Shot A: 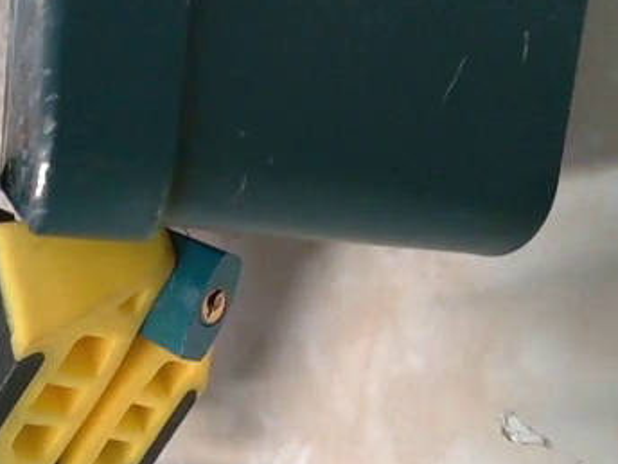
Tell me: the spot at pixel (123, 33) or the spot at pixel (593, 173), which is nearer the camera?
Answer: the spot at pixel (123, 33)
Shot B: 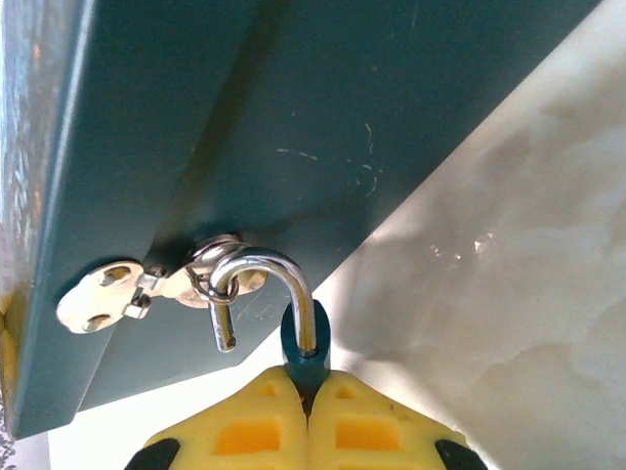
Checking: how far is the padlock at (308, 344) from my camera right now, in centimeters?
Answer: 8.5 cm
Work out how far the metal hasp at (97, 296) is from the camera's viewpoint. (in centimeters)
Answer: 7.0 cm
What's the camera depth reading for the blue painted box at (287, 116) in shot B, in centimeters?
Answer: 6.2 cm
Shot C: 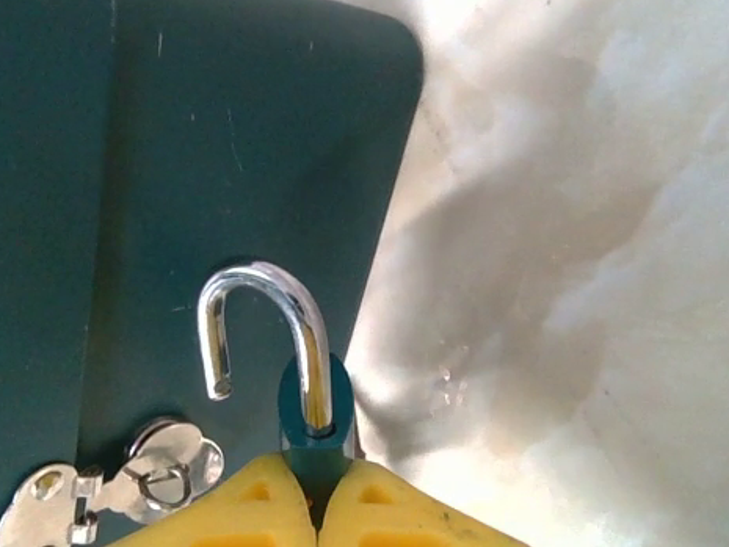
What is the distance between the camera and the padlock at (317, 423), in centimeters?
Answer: 8.6 cm
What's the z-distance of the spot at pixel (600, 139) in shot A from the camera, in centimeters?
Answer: 13.5 cm
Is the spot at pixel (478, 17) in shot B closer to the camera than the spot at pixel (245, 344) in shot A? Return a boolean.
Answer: true
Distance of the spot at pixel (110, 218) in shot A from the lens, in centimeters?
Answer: 8.0 cm
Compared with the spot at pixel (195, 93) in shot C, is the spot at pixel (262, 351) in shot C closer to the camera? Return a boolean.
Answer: false
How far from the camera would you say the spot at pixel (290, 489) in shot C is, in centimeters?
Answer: 8.2 cm
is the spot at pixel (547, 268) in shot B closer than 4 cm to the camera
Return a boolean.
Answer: false
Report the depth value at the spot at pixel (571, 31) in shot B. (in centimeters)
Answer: 7.1 cm
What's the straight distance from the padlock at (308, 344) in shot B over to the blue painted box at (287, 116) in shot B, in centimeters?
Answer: 4.8 cm
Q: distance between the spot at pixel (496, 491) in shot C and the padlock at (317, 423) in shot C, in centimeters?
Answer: 4.3 cm
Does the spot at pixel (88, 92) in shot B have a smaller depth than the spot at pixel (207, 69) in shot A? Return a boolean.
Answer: true
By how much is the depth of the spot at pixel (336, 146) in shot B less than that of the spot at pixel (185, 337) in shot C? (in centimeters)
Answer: 2.8 cm
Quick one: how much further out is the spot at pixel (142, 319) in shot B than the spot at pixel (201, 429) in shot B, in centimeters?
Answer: 3.1 cm
